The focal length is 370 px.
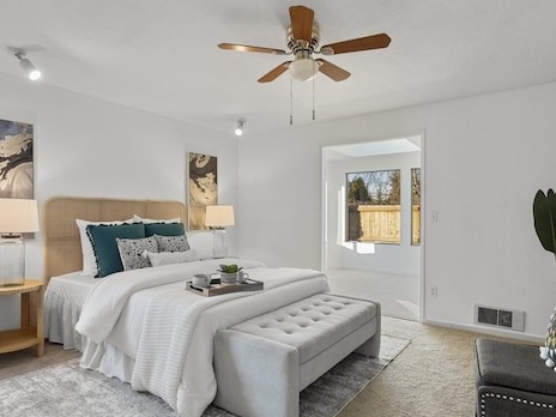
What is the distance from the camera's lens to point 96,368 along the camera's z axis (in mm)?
2750

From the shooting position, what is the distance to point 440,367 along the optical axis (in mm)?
2868

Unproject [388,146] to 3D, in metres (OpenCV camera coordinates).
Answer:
(2.00, -1.11, 6.62)

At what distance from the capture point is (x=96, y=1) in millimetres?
2137

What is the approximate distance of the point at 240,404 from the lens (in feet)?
6.87

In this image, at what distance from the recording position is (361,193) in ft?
26.5

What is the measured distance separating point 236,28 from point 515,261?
3.32 metres

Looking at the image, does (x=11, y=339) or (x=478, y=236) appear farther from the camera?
(x=478, y=236)

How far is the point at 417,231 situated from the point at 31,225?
6.45 m

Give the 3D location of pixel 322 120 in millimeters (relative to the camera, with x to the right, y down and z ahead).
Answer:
(597, -1167, 4882)

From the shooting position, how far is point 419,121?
163 inches

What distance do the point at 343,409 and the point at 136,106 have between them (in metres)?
3.77

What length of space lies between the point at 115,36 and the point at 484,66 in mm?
2898

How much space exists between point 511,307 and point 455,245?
0.77 metres

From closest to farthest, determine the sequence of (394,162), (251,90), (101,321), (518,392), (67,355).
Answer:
(518,392) < (101,321) < (67,355) < (251,90) < (394,162)

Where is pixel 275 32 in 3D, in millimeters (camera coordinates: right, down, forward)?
(-20, -1185, 2495)

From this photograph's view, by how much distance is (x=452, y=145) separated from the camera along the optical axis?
3930mm

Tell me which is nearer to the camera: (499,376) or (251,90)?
(499,376)

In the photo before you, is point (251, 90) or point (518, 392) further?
point (251, 90)

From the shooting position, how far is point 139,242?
11.4 feet

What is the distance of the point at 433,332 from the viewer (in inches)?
146

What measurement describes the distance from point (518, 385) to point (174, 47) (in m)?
2.89

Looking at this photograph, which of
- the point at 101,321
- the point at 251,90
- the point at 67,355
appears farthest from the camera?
the point at 251,90
